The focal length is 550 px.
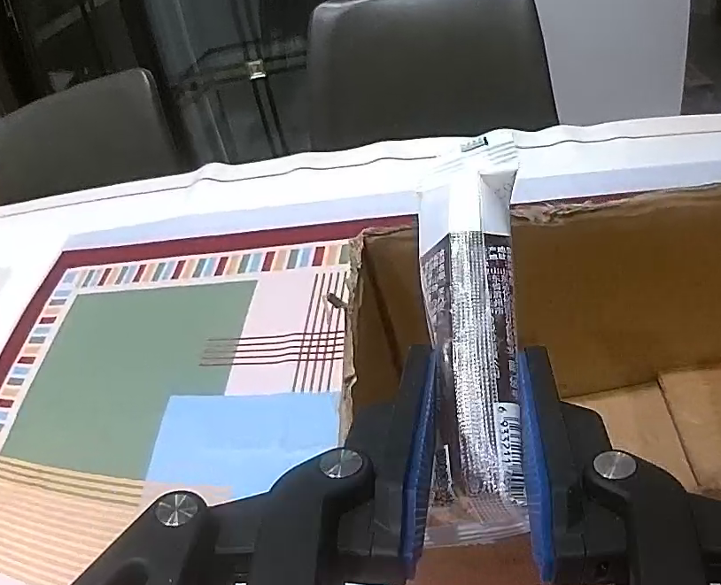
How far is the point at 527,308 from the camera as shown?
0.267 meters

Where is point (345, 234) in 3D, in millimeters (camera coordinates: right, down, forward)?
(-14, -53, 499)

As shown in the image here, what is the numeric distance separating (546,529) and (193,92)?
5.440 feet

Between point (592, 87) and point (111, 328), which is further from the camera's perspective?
point (592, 87)

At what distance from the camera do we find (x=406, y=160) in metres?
0.572

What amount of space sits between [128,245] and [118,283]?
0.065 m

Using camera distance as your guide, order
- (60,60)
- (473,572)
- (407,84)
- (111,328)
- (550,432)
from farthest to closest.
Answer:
(60,60)
(407,84)
(111,328)
(473,572)
(550,432)

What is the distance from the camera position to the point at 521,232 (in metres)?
0.236

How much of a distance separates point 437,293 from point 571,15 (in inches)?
49.70

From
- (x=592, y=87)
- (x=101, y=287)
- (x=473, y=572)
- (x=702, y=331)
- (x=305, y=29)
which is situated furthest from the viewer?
(x=305, y=29)

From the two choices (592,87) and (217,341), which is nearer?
(217,341)

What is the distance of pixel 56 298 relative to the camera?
52.9cm

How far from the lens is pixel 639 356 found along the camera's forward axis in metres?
0.291

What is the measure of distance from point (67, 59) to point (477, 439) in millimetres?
1908

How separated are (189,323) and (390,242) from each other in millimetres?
270

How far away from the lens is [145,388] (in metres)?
0.410

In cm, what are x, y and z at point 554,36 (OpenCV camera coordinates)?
(45.2, -61.5, 114.4)

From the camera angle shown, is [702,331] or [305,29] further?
[305,29]

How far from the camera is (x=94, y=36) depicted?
1445 millimetres

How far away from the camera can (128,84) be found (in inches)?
28.14

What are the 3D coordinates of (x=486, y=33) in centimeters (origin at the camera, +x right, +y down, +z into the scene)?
(17.9, -38.9, 73.5)

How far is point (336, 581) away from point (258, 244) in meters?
0.469

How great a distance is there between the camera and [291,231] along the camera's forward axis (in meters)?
0.520
